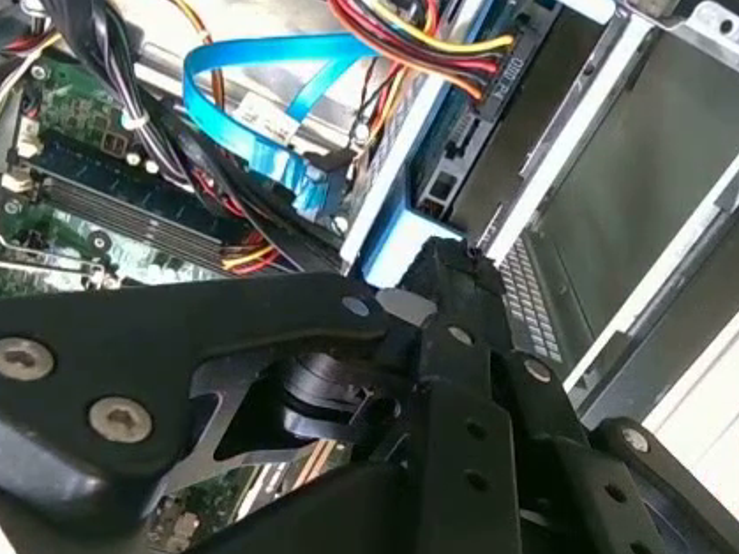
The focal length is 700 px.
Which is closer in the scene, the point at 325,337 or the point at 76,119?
the point at 325,337

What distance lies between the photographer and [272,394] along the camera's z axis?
10.6 cm

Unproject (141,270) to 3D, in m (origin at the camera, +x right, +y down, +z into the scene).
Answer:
(-0.119, -0.003, 0.374)

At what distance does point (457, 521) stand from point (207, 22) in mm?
303

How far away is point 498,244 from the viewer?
0.205m

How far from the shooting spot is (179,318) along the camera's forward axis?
91 millimetres

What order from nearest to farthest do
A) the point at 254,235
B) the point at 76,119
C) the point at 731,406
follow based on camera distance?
the point at 254,235
the point at 76,119
the point at 731,406

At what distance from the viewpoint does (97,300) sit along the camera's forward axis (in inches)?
3.41

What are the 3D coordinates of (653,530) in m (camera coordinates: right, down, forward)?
(0.036, 0.032, 0.085)

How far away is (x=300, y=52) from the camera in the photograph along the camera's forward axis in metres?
0.226

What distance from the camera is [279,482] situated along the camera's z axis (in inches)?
13.66

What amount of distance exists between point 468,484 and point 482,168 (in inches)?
5.16

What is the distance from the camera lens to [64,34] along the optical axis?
23.8 cm

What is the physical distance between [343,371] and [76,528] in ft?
0.153

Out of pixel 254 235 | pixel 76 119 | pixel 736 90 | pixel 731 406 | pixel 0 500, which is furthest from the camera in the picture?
pixel 731 406

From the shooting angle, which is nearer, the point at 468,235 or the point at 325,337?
the point at 325,337

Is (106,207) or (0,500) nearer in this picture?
(0,500)

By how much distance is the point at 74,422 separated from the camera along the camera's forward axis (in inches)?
2.72

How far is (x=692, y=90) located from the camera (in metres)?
0.254

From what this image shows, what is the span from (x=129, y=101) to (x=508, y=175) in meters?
0.144

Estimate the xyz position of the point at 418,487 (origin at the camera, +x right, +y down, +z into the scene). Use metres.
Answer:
(0.006, 0.023, 0.077)

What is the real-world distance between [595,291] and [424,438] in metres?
0.206

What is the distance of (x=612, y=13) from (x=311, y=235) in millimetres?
153
